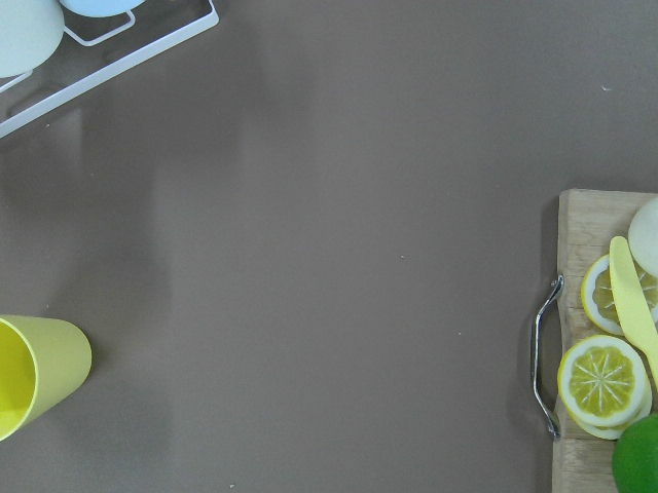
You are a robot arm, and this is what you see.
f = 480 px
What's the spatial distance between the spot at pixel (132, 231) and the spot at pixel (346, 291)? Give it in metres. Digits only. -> 0.167
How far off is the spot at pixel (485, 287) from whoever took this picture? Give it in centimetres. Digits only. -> 35.1
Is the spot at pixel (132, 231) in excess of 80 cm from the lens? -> no
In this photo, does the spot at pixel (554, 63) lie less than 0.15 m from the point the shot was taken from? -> no
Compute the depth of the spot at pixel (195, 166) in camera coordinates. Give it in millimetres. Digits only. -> 362
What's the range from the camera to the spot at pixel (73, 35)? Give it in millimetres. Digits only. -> 357
